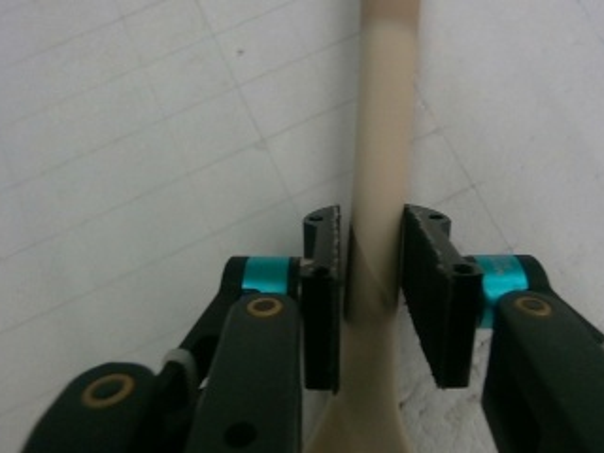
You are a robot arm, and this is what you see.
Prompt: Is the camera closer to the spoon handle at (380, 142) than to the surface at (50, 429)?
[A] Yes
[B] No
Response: [B]

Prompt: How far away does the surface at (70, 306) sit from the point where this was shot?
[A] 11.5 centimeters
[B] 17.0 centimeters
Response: [A]

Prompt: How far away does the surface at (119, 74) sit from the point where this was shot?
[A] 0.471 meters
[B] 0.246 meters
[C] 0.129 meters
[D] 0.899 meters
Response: [C]

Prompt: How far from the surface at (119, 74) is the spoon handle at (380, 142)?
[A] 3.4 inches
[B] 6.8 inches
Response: [A]

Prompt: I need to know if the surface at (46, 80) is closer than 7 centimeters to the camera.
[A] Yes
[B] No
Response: [B]

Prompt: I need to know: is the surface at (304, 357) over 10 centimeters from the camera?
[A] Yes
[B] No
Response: [B]

